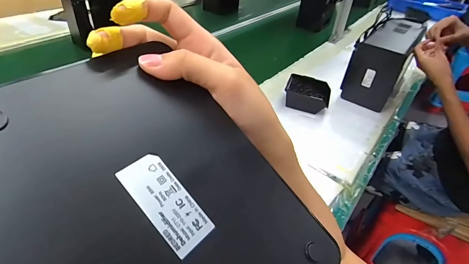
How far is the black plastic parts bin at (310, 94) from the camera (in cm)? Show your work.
Opposite edges: (285, 88), (329, 99)
Physical size ≈ 14.3 cm
Size in the image = √((329 − 285)² + (99 − 88)²) = 45 px
Focal length ≈ 290 px
Depth = focal length × physical size ÷ size in the image = 290 × 14.3 ÷ 45 = 92.2 cm
